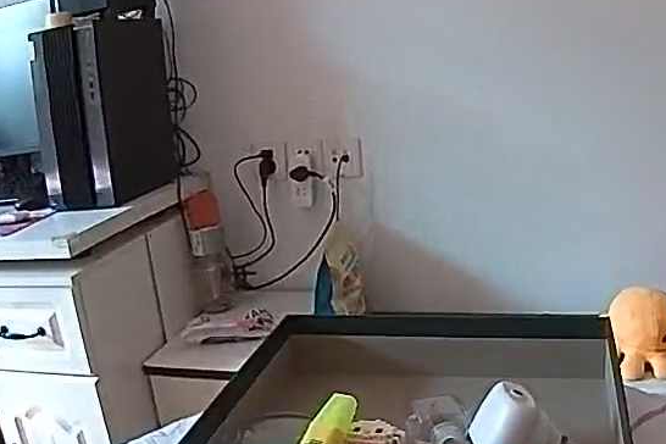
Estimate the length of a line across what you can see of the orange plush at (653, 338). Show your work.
True size ≈ 16.7 cm
Opposite edges: (641, 288), (663, 379)
Size in the image = √((663 − 641)² + (379 − 288)²) = 94 px
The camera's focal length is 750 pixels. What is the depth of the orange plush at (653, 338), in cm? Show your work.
Depth = focal length × true size ÷ size in the image = 750 × 16.7 ÷ 94 = 133.2 cm
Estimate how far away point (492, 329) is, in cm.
62.9
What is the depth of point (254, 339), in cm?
145.0
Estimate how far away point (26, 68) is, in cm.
149.9
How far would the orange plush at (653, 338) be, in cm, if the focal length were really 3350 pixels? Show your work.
Depth = focal length × true size ÷ size in the image = 3350 × 16.7 ÷ 94 = 595.2 cm
